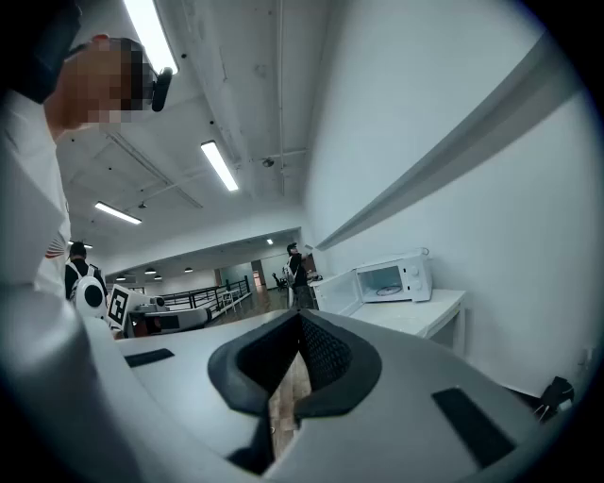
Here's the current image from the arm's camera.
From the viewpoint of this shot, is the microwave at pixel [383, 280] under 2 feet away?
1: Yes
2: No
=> 2
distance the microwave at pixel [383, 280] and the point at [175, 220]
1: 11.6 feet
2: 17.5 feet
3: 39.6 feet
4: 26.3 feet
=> 2
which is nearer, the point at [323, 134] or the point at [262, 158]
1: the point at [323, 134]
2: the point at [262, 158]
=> 1
